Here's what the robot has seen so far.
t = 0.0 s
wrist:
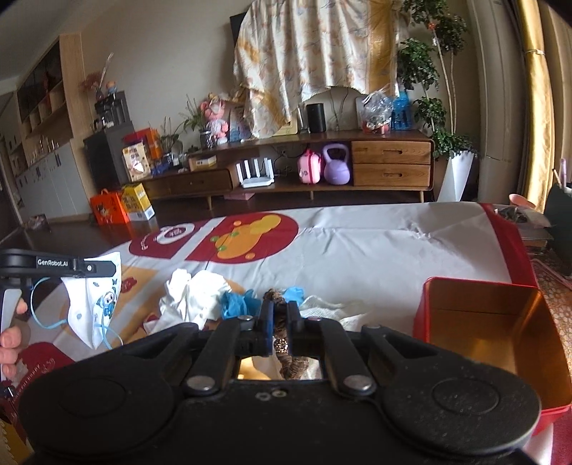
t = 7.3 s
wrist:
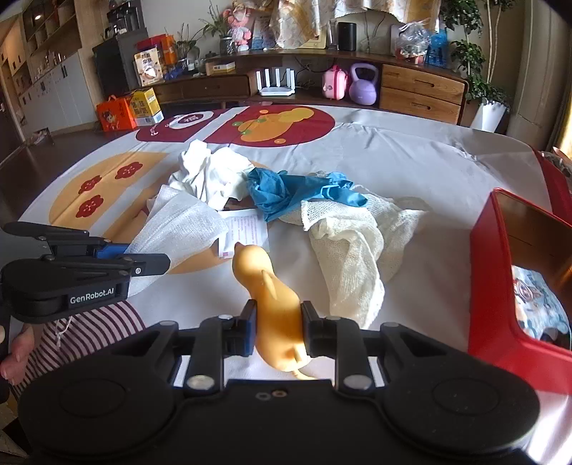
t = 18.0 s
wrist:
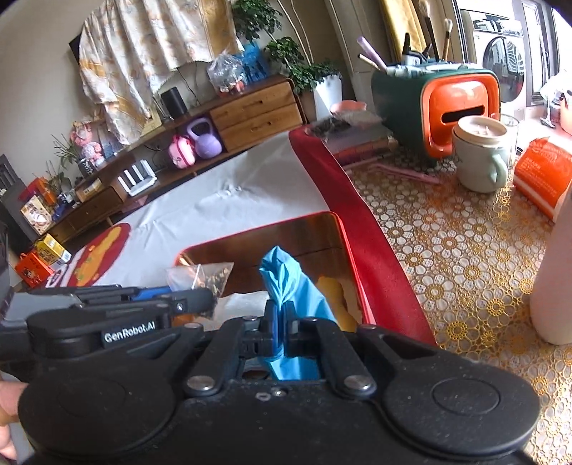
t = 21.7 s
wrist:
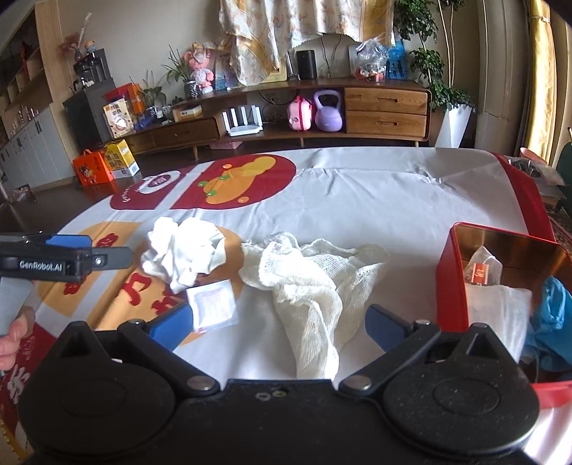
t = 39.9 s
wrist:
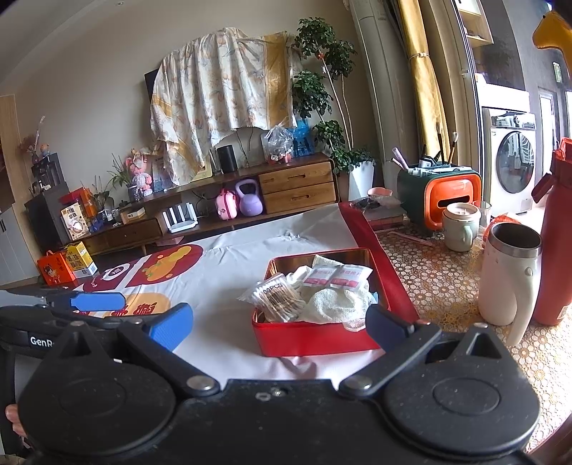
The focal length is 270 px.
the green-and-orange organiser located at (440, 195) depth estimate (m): 0.51
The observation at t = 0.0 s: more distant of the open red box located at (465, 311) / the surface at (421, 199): surface at (421, 199)
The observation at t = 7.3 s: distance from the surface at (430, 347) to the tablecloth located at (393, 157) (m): 0.37
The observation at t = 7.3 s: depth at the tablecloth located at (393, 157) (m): 0.37
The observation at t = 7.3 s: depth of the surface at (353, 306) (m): 0.18
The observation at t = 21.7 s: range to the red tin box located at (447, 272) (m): 0.24
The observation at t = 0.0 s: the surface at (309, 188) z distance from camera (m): 1.75
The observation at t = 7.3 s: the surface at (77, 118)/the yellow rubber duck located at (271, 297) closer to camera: yellow rubber duck located at (271, 297)
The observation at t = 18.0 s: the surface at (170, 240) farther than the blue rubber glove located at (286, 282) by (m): 0.30
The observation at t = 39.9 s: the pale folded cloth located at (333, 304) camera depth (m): 0.31
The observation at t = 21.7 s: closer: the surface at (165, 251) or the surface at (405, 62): surface at (165, 251)
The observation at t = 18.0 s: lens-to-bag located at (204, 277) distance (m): 0.21
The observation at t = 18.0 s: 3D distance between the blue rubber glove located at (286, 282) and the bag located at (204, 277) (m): 0.09
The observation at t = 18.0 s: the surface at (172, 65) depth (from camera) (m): 1.33
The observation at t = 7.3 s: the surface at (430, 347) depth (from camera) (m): 0.07
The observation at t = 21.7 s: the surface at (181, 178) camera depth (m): 0.57
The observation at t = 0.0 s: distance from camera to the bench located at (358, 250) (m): 0.48
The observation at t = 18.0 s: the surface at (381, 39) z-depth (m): 1.11
